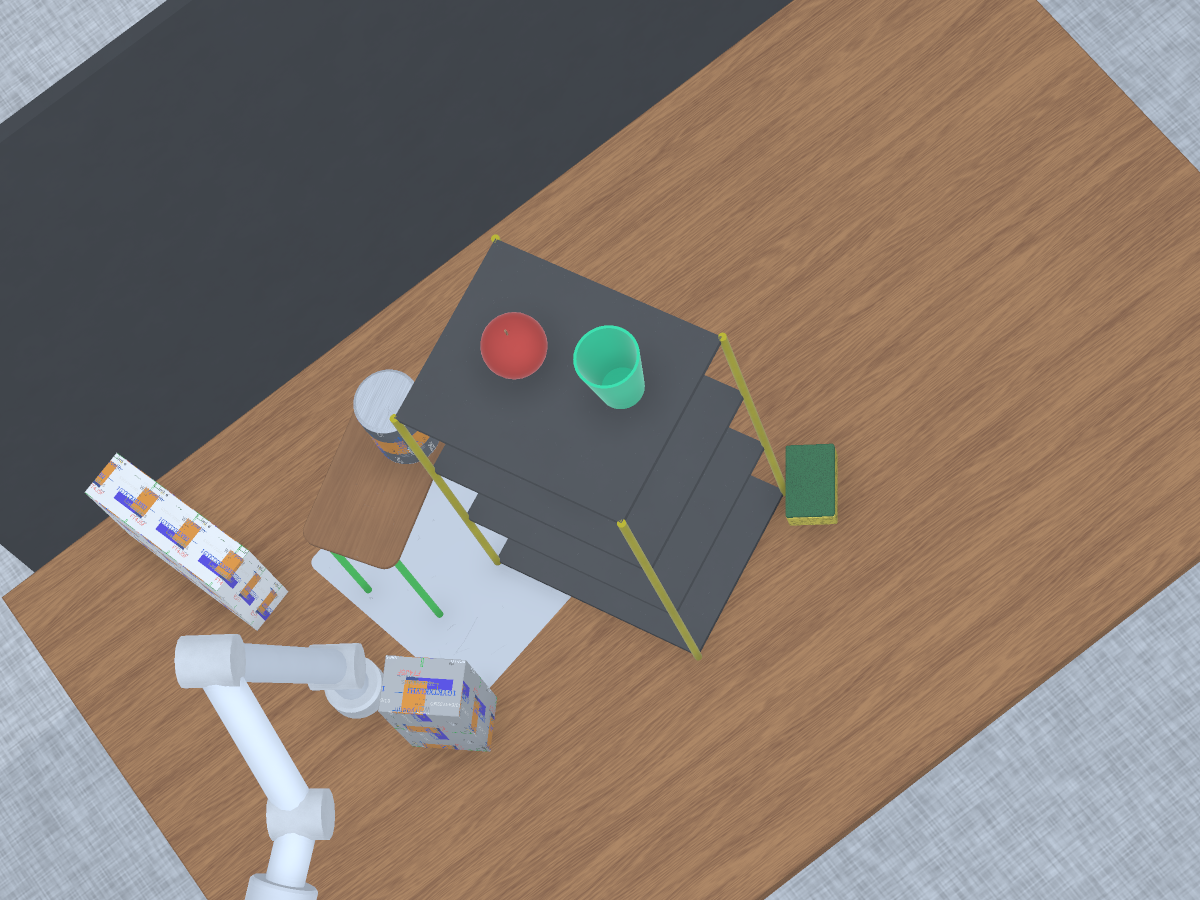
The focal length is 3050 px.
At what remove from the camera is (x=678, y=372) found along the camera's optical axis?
10.174 feet

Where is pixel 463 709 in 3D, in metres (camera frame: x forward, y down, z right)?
(3.394, 0.289, -0.152)

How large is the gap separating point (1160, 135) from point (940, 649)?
68.1cm

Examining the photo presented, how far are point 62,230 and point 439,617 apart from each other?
646 millimetres

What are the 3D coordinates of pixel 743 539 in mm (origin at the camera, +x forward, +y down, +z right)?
(3543, 104, 167)

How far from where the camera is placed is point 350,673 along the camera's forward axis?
11.322ft

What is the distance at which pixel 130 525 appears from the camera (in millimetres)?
3524

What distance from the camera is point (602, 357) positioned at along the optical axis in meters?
3.083

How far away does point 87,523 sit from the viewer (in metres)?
4.226

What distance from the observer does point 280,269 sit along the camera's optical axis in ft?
13.183

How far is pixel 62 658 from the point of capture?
366.2 centimetres

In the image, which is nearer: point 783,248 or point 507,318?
point 507,318

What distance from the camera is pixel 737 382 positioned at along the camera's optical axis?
10.548 feet

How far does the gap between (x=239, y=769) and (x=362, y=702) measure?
0.172m

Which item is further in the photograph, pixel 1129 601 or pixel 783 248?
pixel 783 248

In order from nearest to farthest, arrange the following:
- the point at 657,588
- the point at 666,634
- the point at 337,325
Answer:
1. the point at 657,588
2. the point at 666,634
3. the point at 337,325

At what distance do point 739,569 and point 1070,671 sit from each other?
102.1 centimetres
